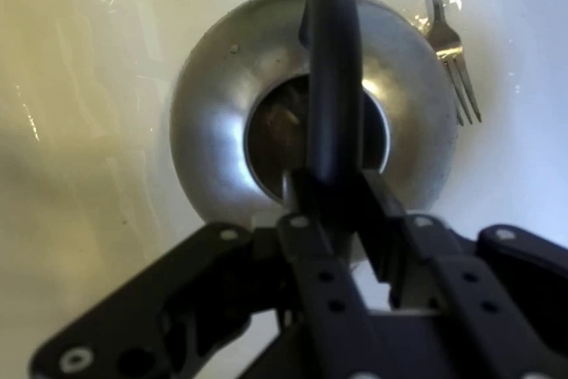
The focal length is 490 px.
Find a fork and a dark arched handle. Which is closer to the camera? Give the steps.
Fork: pixel (443, 39), depth: about 35.6 cm
Dark arched handle: pixel (331, 41), depth: about 15.6 cm
Depths: 15.6 < 35.6
Closer to the camera: dark arched handle
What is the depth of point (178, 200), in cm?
39.7
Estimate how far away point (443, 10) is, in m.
0.36
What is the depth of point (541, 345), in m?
0.08
